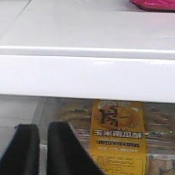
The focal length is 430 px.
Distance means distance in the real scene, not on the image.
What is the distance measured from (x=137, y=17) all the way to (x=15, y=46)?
4.53 inches

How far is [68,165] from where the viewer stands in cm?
9.4

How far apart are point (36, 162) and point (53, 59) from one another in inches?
7.99

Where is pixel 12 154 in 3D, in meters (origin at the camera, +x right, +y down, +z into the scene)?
(-0.017, 0.015, 0.096)

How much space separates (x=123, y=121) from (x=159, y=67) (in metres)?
0.327

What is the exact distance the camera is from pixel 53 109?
2.144 ft

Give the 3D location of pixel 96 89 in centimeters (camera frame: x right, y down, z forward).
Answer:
(0.6, 0.1, 29.5)

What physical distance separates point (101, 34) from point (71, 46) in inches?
1.31

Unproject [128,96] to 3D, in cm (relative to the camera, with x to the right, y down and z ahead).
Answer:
(2.8, 0.6, 29.4)

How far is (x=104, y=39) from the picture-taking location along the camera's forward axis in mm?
318

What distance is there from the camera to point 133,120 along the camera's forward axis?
615mm

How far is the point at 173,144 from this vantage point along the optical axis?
580 millimetres

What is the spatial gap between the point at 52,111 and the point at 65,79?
35.7 centimetres

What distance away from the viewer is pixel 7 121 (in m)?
0.756

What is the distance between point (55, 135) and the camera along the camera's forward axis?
0.358 feet

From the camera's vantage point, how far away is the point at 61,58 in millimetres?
296

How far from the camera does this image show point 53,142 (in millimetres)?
105
